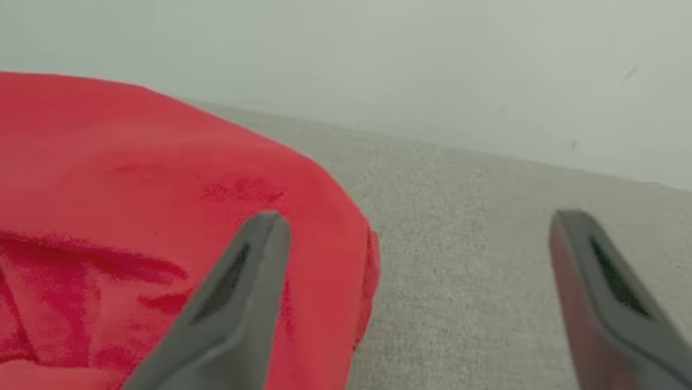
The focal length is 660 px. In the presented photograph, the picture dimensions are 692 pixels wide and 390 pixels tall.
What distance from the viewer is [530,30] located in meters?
0.644

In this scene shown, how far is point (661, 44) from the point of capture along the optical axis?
0.646 m

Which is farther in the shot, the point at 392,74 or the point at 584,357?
the point at 392,74

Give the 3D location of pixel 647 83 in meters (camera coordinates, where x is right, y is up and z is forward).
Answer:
(0.317, 0.116, 0.671)

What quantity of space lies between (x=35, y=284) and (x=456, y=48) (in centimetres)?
52.8

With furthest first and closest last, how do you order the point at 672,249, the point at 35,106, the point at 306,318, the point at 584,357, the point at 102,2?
the point at 102,2
the point at 672,249
the point at 35,106
the point at 306,318
the point at 584,357

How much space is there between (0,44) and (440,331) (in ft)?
1.970

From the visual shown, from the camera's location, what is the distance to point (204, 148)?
233 mm

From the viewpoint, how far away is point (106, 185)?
0.207 metres

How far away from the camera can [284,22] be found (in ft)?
2.127

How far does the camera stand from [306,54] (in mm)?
665

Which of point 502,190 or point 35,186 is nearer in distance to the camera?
point 35,186

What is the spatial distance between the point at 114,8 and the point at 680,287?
55.9 centimetres

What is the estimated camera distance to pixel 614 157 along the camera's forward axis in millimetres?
720

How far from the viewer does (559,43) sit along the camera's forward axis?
0.651 m

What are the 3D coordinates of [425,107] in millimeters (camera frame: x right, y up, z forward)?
(84, 92, 694)

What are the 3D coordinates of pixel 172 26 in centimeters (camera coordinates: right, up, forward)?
(-17.1, 16.7, 65.5)

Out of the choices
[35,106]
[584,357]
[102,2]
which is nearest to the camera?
[584,357]

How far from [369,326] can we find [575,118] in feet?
1.686

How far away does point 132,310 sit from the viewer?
0.621ft

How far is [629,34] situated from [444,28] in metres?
0.189

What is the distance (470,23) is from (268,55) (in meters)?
0.205

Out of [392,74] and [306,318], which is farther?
[392,74]
